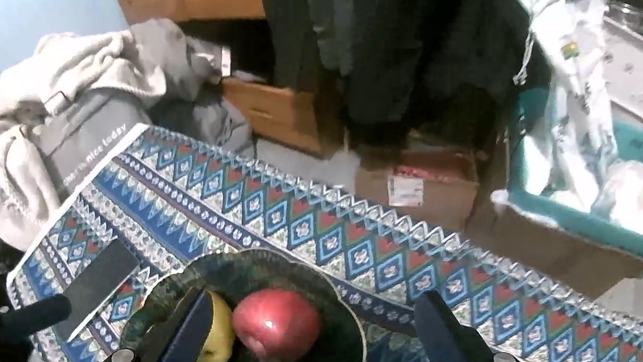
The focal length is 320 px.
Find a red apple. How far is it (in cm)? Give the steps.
Pixel: (277, 324)
Edge pixels: (248, 295), (306, 353)
Size in the image = sqrt((306 - 248)**2 + (353 - 295)**2) = 82 px
Actual size ~ 7.0 cm
Depth = focal length * actual size / size in the image = 320 * 7.0 / 82 = 27.3 cm
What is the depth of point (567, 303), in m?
0.240
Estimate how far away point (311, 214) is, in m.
0.367
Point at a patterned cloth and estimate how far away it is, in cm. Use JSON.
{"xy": [173, 197], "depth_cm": 42.8}
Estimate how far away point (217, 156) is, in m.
0.437
